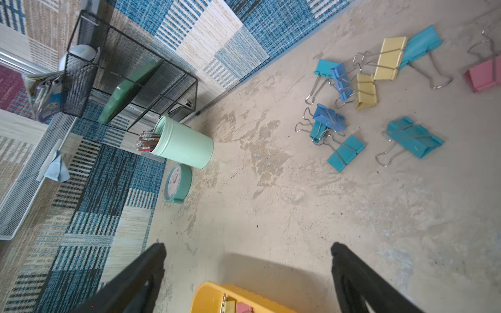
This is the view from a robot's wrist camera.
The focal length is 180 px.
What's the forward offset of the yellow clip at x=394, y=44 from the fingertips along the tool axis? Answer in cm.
21.9 cm.

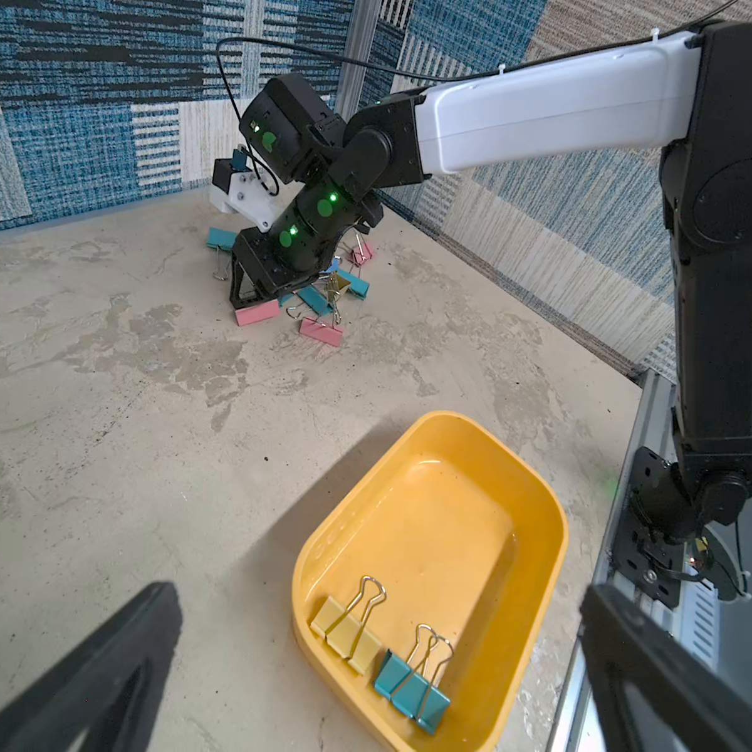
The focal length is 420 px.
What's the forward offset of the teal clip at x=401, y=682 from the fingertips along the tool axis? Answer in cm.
10.8 cm.

